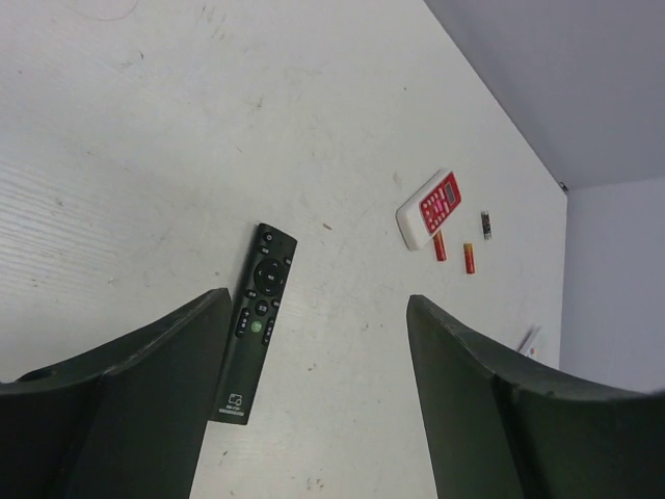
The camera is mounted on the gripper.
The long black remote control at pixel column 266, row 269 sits 17.9 cm from the gripper's fingertips.
